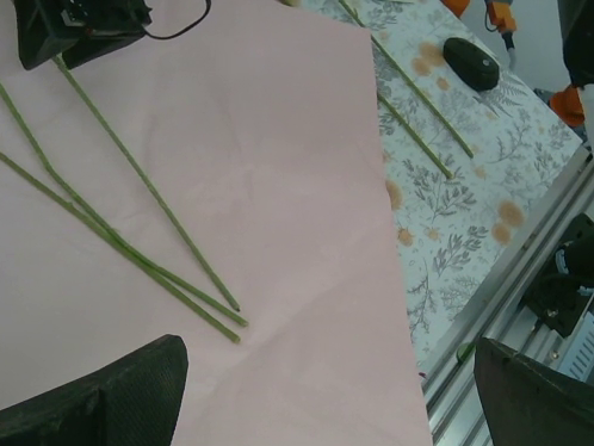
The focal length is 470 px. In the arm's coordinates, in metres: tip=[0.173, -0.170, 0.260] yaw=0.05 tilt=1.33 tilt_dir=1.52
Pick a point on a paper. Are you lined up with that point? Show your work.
Paper: pixel (248, 113)
Where the gripper would land, going straight down: (219, 440)
Error right in the image ≈ -0.002 m
Error up in the image ≈ 0.337 m
Image right, in the arm's axes = (cos(yaw), sin(yaw)) = (cos(0.05), sin(0.05)) = (0.999, 0.050)
Image up, in the arm's axes = (-sin(yaw), cos(yaw)) = (-0.050, 0.999)
Move = error right * image right + error up * image up = -0.002 * (0.999, 0.050) + 0.337 * (-0.050, 0.999) = (-0.019, 0.337) m
Target = tip + move = (0.173, -0.170) + (-0.019, 0.337) = (0.154, 0.167) m
Distance to move = sqrt((-0.019)^2 + 0.337^2) = 0.338 m
Lined up (within 0.02 m)? 0.338 >= 0.02, so no
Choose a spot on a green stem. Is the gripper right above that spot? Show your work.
Green stem: pixel (62, 68)
Where the gripper would land, going straight down: (219, 440)
Error right in the image ≈ -0.181 m
Error up in the image ≈ 0.325 m
Image right, in the arm's axes = (cos(yaw), sin(yaw)) = (cos(0.05), sin(0.05)) = (0.999, 0.050)
Image up, in the arm's axes = (-sin(yaw), cos(yaw)) = (-0.050, 0.999)
Move = error right * image right + error up * image up = -0.181 * (0.999, 0.050) + 0.325 * (-0.050, 0.999) = (-0.197, 0.316) m
Target = tip + move = (0.173, -0.170) + (-0.197, 0.316) = (-0.024, 0.146) m
Distance to move = sqrt((-0.197)^2 + 0.316^2) = 0.372 m
Lined up (within 0.02 m)? 0.372 >= 0.02, so no
